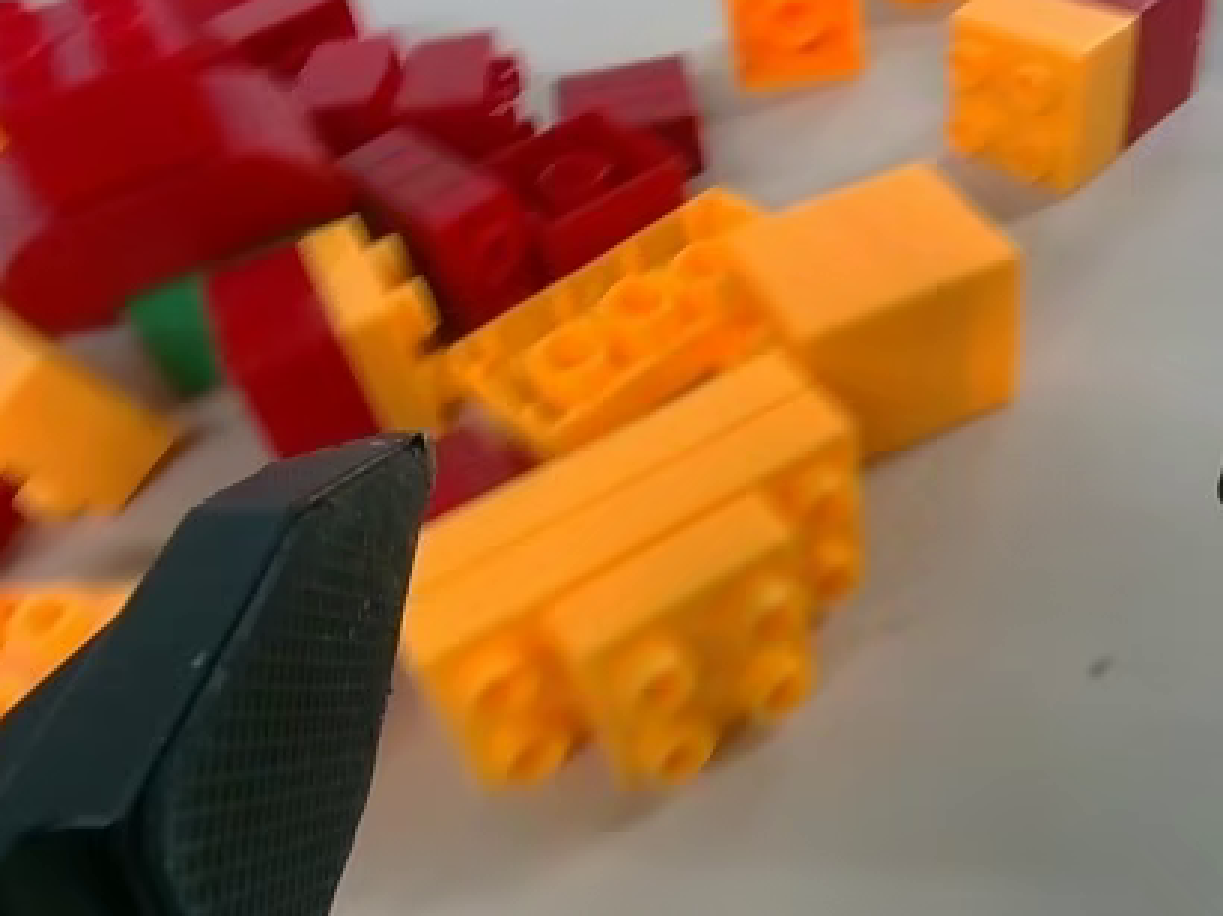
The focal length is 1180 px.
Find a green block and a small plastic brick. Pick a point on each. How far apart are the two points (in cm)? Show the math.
Green block: at (171, 320), depth ~ 21.6 cm
Small plastic brick: at (794, 13), depth ~ 27.2 cm
Offset across the image ~ 13.9 cm
Depth offset = 27.2 - 21.6 = 5.6 cm
Straight-line distance = sqrt(offset across the image**2 + depth offset**2) = sqrt(13.9**2 + 5.6**2) = 15.0 cm
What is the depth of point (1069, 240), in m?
0.227
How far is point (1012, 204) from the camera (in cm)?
23.8
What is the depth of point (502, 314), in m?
0.216
